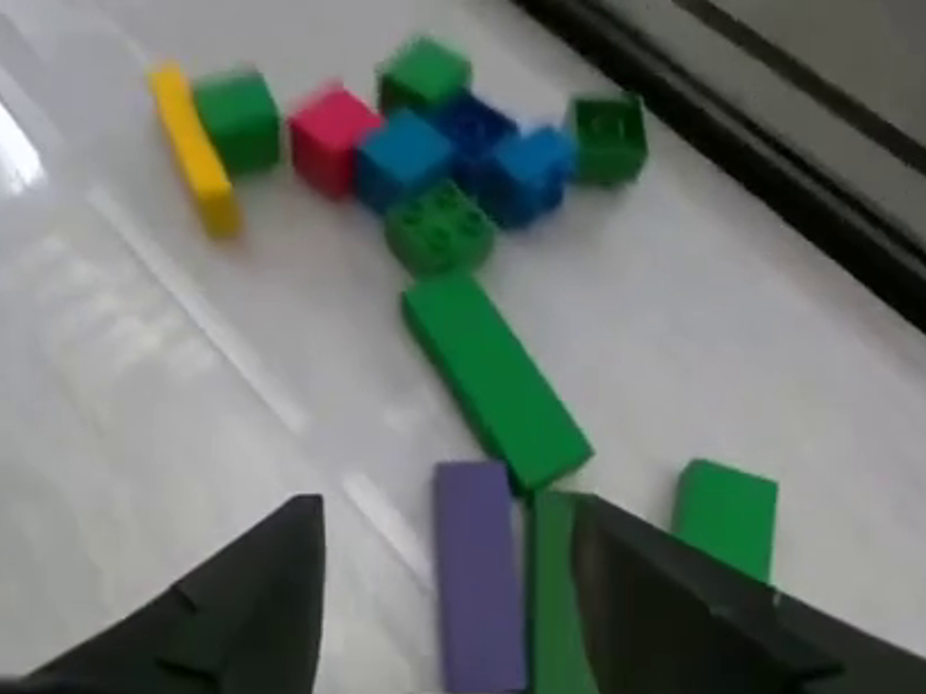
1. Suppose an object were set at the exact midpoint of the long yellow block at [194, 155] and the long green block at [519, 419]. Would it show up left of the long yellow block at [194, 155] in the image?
no
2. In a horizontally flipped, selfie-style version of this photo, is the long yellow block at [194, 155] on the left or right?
right
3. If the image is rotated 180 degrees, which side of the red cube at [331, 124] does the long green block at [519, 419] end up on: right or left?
left
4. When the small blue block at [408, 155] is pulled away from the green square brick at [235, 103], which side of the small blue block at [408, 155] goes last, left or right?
left
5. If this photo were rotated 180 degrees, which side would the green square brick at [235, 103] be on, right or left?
right
